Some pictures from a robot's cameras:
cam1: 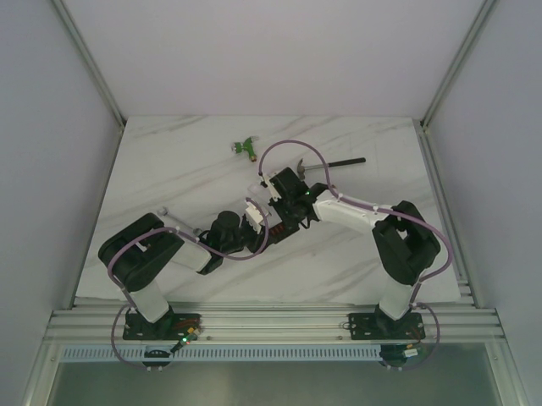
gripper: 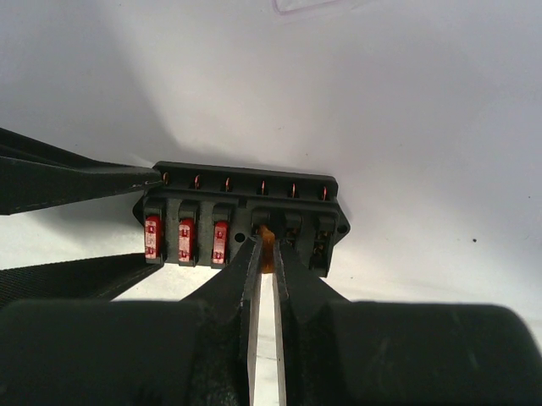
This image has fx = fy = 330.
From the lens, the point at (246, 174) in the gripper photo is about sixteen centimetres away.
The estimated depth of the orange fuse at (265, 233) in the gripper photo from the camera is fifteen centimetres.
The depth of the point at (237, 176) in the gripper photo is sixteen centimetres.
